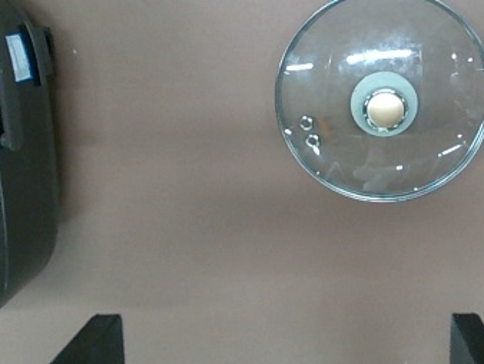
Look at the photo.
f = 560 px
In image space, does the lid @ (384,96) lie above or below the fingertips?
Above.
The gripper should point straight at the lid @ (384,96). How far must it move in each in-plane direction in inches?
2.7 right, 1.9 up
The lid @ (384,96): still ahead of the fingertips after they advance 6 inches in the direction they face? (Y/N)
Y.
